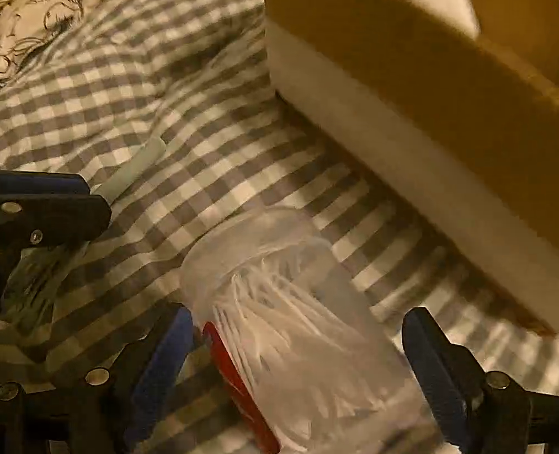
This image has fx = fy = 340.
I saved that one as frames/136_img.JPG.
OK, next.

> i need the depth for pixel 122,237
16.1 centimetres
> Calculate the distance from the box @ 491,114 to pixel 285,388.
10.6 centimetres
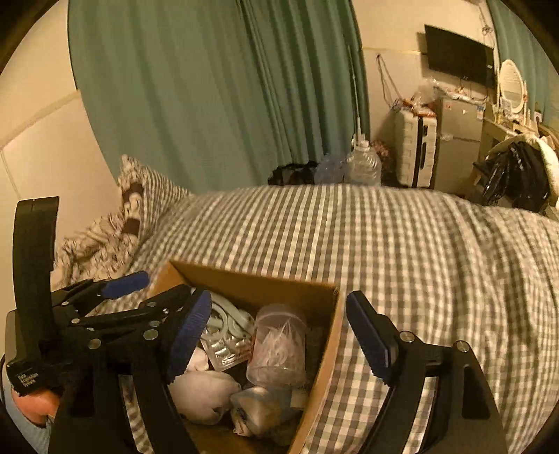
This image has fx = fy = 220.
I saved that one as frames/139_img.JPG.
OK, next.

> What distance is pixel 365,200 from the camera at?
39.7 centimetres
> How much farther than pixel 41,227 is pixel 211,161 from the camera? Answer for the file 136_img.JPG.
8.1 centimetres
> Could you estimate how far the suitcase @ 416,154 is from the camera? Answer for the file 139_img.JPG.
126.4 centimetres
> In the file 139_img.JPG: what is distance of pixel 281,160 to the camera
210.0 centimetres
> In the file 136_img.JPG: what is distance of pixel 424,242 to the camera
16.0 centimetres
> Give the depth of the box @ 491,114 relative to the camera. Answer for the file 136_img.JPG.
8.3 centimetres
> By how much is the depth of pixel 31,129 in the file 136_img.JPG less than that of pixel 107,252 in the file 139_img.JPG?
21.0 centimetres
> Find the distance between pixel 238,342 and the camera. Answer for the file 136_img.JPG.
10.7 centimetres
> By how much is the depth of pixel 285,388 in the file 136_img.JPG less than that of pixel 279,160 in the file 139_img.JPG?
199.7 centimetres
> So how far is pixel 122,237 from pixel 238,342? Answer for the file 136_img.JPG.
9.2 centimetres
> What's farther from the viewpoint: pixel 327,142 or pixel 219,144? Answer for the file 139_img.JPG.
pixel 327,142
